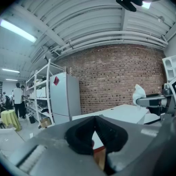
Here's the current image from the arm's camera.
Input: Calculate the distance from the brick wall located at x=119, y=75 to the point at x=92, y=95. Give it in meters.
Output: 0.83m
Input: Calculate the distance from the point at x=92, y=71 to the point at x=65, y=105. Give it in meters.
Output: 1.04m
Input: Calculate the distance from the point at x=64, y=70 to the point at x=53, y=46. Give it in meters.
Output: 1.06m
Input: Calculate the distance from the point at x=105, y=73 to the point at x=72, y=55. Give it in meters.
Output: 1.30m
Input: What's the z-distance of the point at x=105, y=73 from the camera (meters)?
Output: 1.21m
Input: I'd like the distance from the camera to the point at x=53, y=46. Give it in meters.
Output: 1.40m
Input: Tell me the distance between the camera and the brick wall located at x=119, y=75. Give it in meters.
Output: 1.10m
Input: Give me the depth of the point at x=65, y=105. Give it in meters.
Output: 0.89m
